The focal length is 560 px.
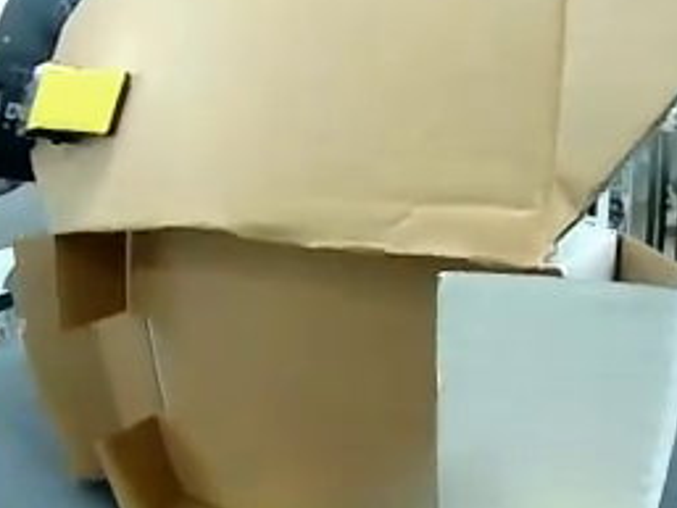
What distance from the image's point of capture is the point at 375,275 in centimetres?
14.8

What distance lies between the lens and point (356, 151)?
107 millimetres

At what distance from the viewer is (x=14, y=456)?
0.31 metres

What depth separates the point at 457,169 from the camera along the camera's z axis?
9.3 cm

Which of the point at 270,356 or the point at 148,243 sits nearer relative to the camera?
the point at 270,356

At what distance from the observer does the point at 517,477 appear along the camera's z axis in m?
0.08

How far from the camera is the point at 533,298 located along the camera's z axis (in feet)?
0.26

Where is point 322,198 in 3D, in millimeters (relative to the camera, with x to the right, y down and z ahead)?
(-3, -11, 111)

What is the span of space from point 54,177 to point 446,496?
19.0cm

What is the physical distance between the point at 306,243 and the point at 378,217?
18 millimetres

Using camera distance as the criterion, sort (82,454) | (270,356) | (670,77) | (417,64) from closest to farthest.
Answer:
(670,77) < (417,64) < (270,356) < (82,454)

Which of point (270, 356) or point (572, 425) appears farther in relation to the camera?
point (270, 356)

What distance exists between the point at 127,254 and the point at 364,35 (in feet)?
0.54

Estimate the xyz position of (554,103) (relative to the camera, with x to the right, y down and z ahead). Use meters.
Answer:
(0.033, -0.026, 0.083)

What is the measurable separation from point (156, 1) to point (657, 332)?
176mm

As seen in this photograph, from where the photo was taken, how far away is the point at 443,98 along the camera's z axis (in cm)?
9.6

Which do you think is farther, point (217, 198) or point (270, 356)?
point (270, 356)

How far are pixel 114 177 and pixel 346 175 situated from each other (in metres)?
0.10

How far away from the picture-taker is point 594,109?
3.09 inches

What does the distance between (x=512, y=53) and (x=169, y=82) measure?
102 millimetres

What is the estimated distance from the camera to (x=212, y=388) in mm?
212

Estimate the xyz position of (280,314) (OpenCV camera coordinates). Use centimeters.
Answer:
(-1.8, 1.9, 17.6)

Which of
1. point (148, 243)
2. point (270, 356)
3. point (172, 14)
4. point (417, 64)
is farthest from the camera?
point (148, 243)
